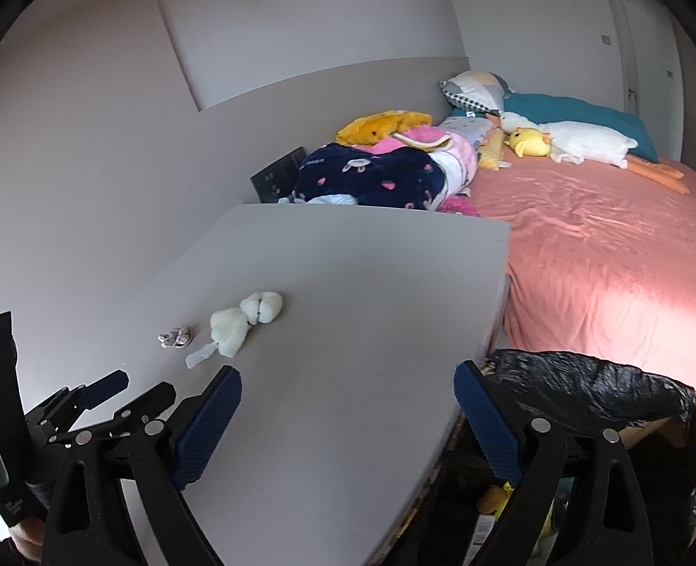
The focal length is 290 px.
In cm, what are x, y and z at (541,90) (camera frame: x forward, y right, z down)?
(160.7, 169.0, -170.3)

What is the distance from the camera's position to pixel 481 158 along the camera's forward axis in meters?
0.972

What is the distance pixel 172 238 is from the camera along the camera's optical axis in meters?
0.436

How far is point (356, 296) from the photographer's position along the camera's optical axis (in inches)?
10.03

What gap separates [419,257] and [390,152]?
13.52 inches

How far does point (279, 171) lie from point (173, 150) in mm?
251

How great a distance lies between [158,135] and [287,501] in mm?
531

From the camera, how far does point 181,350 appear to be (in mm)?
264

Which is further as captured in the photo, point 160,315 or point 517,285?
point 517,285

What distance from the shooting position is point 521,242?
62.7 cm

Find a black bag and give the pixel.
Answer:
[590, 385]

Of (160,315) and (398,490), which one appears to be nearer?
(398,490)

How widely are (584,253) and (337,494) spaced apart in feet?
2.538

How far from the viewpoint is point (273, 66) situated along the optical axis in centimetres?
49.6

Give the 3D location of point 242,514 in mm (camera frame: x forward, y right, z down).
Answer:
(131, -70, 153)

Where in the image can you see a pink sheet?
[599, 255]

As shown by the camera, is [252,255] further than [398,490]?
Yes

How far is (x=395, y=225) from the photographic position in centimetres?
32.0

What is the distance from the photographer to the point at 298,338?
23.6 cm
